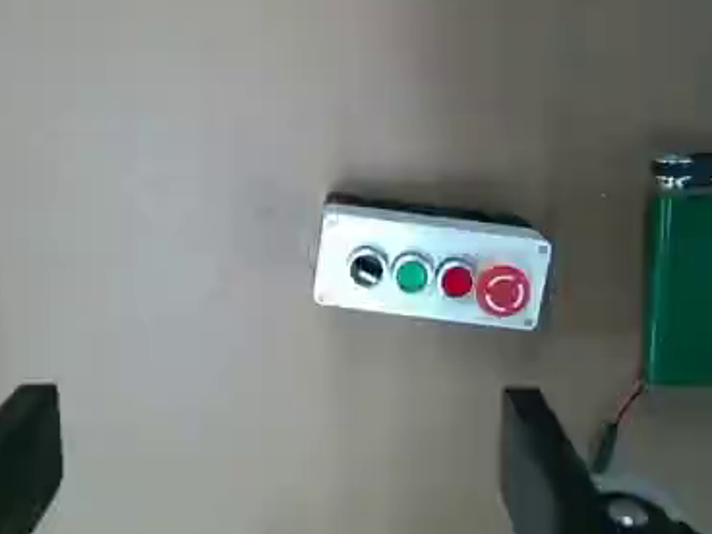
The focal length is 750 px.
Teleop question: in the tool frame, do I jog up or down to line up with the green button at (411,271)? down
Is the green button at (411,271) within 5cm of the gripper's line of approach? No.
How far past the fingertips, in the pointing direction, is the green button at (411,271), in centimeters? 38.7
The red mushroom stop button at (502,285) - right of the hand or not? Yes.
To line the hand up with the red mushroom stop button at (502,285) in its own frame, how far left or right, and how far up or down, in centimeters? 12.8 to the right and 9.1 down
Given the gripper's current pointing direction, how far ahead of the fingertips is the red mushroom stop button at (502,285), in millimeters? 379
